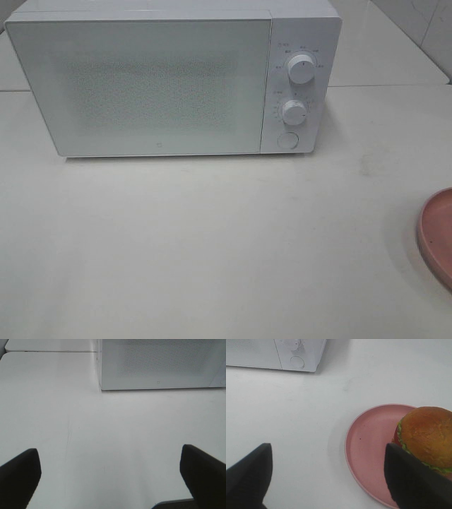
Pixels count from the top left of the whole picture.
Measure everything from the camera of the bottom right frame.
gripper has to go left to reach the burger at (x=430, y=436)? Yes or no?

No

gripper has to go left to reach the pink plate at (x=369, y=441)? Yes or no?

No

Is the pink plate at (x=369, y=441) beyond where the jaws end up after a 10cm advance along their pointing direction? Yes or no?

Yes

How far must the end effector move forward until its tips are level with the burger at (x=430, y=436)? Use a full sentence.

In the gripper's forward direction, the gap from the tips to the burger at (x=430, y=436) measures 0.16m.

